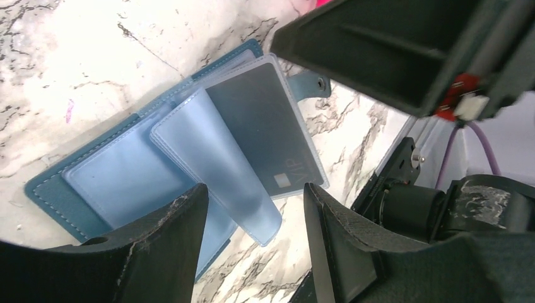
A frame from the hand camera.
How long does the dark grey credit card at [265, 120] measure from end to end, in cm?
8.1 centimeters.
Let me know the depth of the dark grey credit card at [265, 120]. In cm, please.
15.2 centimeters.
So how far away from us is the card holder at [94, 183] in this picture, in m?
0.133 meters.
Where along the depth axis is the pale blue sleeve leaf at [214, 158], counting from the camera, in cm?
15.1 centimeters.
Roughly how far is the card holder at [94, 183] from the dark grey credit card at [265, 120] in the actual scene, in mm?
92 millimeters.
